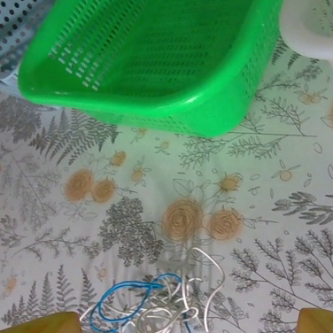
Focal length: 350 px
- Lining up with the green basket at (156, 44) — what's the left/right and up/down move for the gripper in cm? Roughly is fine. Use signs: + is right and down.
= (-3, -6)
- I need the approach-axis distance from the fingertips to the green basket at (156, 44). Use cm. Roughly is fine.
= 40
